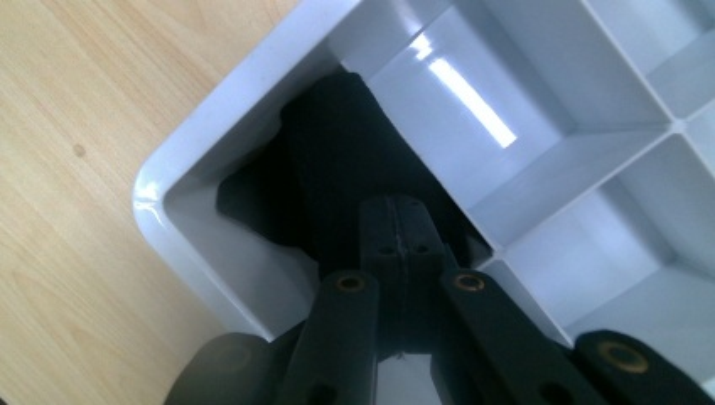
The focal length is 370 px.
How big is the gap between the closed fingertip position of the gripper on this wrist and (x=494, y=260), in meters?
0.036

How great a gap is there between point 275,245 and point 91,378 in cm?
17.6

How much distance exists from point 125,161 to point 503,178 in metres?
0.177

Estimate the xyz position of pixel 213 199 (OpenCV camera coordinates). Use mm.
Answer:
(-45, -1, 115)

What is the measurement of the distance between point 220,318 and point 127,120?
12.6 centimetres

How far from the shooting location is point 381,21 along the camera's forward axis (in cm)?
10.1

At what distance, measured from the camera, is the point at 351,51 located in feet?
0.347

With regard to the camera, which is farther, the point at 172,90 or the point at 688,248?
the point at 172,90

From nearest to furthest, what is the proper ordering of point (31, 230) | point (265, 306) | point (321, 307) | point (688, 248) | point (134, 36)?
point (321, 307), point (265, 306), point (688, 248), point (134, 36), point (31, 230)

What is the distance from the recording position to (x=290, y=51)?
0.081 metres

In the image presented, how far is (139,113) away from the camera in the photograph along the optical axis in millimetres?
172

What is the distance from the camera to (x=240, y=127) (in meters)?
0.092

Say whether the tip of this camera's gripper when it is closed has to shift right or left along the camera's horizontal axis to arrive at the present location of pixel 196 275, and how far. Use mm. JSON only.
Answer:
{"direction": "left", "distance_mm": 50}

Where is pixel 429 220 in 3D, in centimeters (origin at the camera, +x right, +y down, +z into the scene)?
(1.8, 0.4, 9.0)

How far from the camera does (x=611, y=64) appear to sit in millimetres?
105

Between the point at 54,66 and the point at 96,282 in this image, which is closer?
the point at 54,66

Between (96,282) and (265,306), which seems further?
(96,282)

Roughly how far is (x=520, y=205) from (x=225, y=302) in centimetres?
10.1

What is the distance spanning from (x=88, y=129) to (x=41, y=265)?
0.267 feet

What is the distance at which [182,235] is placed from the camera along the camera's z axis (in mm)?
93

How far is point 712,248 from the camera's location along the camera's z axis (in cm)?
12.9

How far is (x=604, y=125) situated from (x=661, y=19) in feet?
0.173

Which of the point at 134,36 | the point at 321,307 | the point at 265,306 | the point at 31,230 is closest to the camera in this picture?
the point at 321,307

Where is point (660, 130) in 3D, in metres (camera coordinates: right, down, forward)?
(0.085, -0.020, 0.102)

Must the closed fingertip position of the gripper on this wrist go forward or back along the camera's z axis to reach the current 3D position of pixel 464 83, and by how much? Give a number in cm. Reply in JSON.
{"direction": "forward", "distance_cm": 4.0}

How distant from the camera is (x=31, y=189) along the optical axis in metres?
0.186

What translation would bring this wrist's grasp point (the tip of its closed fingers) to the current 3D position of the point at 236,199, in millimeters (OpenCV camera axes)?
(-48, -7, 7)
